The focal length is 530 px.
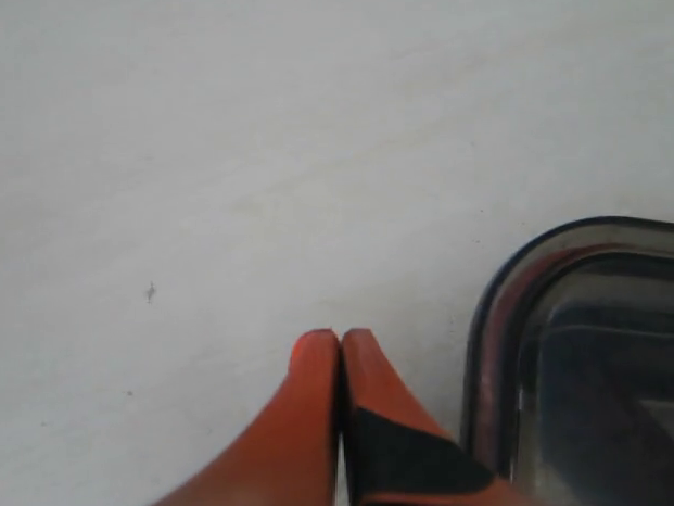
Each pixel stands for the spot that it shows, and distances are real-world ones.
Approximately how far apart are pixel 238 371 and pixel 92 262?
7.6 centimetres

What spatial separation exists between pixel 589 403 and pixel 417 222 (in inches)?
3.86

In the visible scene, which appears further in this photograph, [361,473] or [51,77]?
[51,77]

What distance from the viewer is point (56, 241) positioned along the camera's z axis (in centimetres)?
22.4

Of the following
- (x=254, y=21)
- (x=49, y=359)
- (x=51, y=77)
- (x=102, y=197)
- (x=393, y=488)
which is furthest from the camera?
(x=254, y=21)

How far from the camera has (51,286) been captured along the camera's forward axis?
0.710ft

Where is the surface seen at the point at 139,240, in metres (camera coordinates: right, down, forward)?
(-0.084, -0.005, 0.226)

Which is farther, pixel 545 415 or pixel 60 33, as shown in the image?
pixel 60 33

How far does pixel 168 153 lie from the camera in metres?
0.24

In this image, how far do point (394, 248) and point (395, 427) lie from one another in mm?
157

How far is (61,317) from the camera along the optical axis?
0.694 feet

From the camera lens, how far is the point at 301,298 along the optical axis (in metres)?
0.22

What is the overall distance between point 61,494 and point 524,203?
21.7cm

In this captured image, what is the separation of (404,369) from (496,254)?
0.218 ft

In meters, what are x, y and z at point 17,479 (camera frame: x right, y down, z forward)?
(-0.110, 0.078, 0.189)

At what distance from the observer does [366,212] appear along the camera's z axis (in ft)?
0.79

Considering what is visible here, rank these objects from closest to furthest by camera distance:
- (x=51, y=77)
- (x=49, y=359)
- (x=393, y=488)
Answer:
(x=393, y=488), (x=49, y=359), (x=51, y=77)

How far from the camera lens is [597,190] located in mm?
252

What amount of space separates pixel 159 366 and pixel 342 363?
12.9 centimetres

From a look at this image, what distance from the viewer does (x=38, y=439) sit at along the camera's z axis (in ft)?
0.64

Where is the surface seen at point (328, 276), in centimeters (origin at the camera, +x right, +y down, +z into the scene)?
(-0.4, 1.0, 22.6)

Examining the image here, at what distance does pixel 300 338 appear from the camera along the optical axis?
209 millimetres

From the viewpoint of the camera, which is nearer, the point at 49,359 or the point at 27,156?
the point at 49,359
